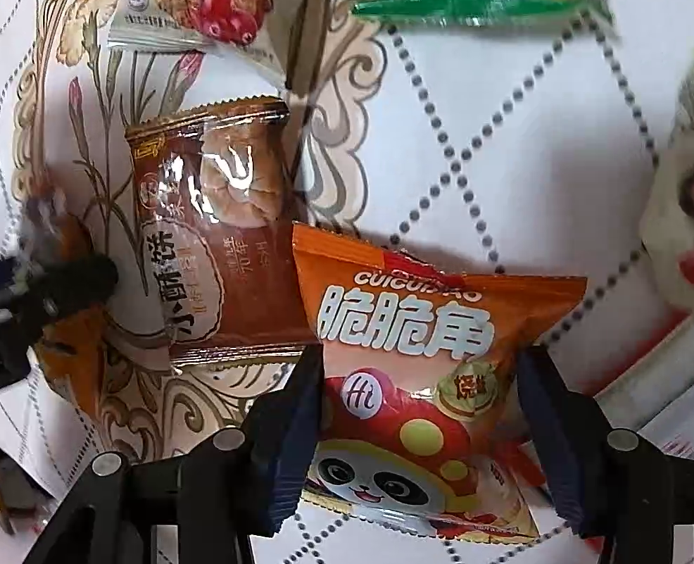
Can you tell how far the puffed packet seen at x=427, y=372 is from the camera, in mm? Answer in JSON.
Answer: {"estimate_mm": 97}
